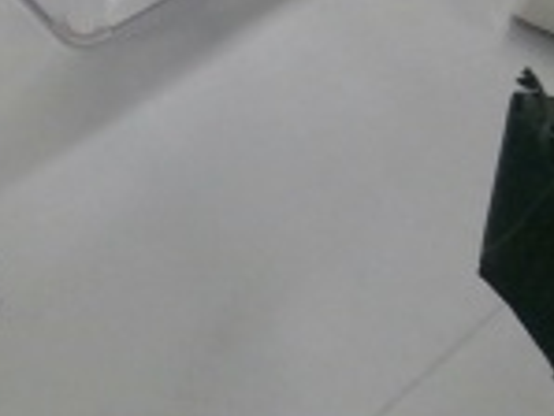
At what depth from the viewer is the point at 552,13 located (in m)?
0.243

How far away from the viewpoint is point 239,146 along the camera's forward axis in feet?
0.695

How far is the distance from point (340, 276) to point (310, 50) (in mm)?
71

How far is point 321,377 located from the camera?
186mm

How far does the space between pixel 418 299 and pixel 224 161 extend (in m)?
0.059

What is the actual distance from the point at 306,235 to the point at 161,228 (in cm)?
3.6

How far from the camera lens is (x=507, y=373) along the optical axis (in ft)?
0.646

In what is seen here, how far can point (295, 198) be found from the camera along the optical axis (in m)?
0.208

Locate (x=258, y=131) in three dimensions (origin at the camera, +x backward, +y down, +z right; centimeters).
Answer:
(-21.6, -2.0, -0.6)

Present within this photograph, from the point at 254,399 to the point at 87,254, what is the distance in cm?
5.1

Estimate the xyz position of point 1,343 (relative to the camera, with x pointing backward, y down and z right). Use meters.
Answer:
(-0.172, 0.030, -0.061)

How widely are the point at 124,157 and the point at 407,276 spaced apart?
76 mm

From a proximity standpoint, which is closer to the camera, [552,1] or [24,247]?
[24,247]

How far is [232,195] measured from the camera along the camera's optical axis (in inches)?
8.03

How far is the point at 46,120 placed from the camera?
203 millimetres

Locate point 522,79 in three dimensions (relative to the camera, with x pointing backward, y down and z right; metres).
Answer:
(-0.242, -0.037, 0.069)

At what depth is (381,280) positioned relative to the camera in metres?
0.202

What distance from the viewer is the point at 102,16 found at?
0.218 meters

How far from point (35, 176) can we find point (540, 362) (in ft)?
0.426
